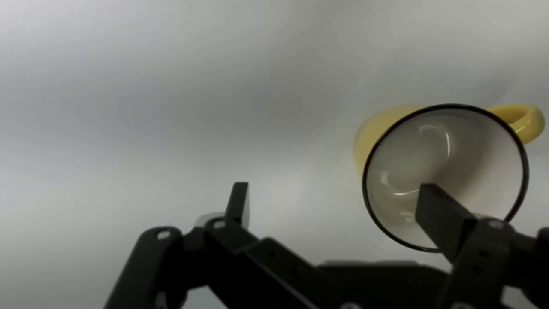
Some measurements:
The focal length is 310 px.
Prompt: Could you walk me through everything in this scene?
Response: A yellow mug with a white inside and a dark rim sits on a plain, pale grey surface at the right. A black two-fingered gripper reaches in from the bottom edge, with its right finger overlapping the mug's opening. The rest of the surface in view looks empty.

Prompt: Looking at this photo, what's the depth of the mug at pixel 454,159?
Response: approximately 10.3 in

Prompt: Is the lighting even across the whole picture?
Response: No, it's uneven, with brighter patches and darker, shadowy areas on the surface.

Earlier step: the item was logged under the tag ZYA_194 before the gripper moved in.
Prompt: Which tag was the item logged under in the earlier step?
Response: ZYA_194

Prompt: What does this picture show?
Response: It shows a black gripper with one finger over the opening of a yellow mug on a pale surface.

